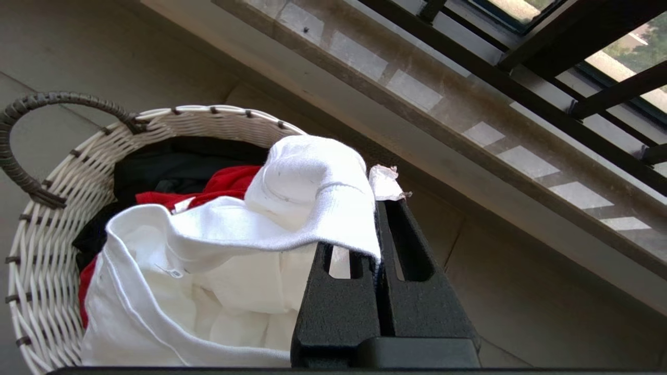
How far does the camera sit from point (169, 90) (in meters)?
0.708

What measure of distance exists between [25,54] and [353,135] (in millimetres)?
684

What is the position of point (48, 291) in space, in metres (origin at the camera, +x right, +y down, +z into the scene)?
(-0.324, 0.116, 0.374)

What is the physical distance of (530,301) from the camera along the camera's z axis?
75.0 centimetres

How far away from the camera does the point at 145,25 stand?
2.380 feet

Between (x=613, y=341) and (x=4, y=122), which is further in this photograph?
(x=613, y=341)

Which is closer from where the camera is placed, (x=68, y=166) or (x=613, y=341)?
(x=68, y=166)

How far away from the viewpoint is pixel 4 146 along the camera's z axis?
1.016ft

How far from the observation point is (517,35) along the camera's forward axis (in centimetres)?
48.5

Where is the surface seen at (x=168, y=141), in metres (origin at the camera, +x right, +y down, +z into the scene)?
(-0.213, -0.059, 0.423)

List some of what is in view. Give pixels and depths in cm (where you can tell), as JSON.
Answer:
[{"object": "basket", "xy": [46, 250], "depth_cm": 37.4}, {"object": "cloth", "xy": [292, 208]}]

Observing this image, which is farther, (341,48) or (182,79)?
(182,79)

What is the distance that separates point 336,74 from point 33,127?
1.994 feet

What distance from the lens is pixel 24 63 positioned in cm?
67.0

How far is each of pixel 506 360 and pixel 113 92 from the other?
101.3 cm

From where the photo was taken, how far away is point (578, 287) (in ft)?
2.493

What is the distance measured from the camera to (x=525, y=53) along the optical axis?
44.4 centimetres

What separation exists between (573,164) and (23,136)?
0.988 meters
